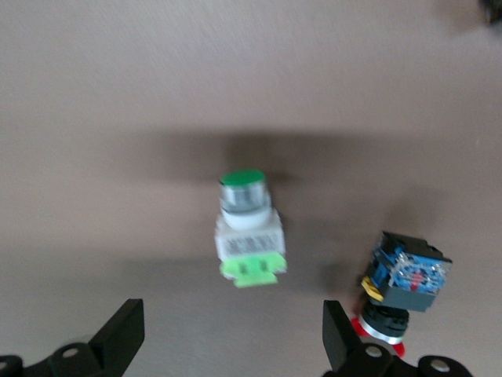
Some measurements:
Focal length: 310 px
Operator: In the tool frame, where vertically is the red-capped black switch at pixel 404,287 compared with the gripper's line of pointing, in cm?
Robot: Up 0.3 cm.
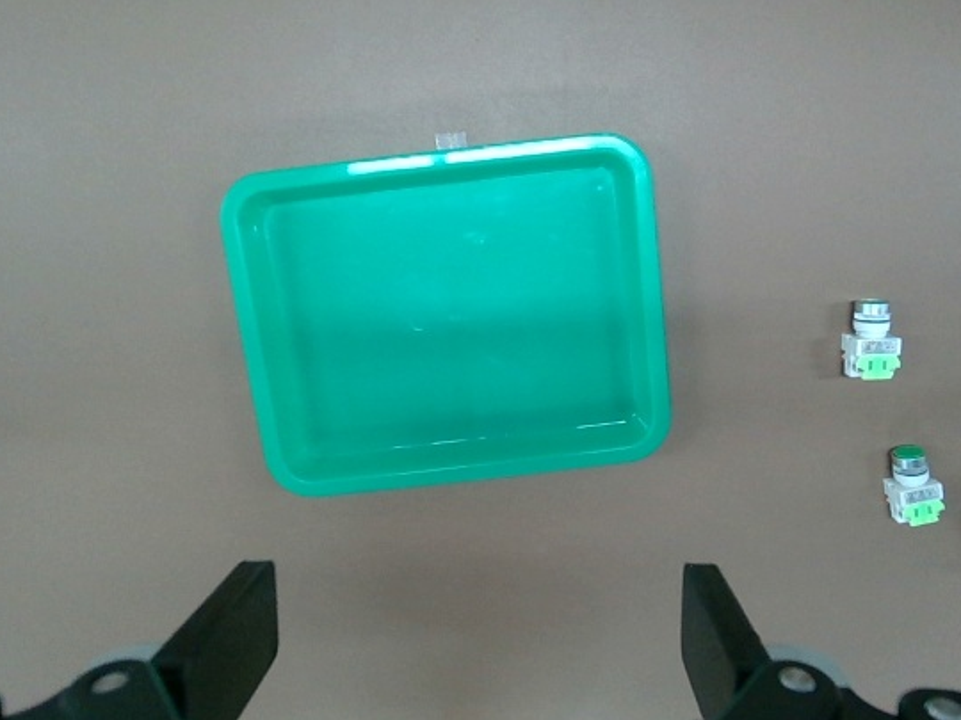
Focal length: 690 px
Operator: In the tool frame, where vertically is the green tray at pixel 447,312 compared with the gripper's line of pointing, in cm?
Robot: Up 3.2 cm.
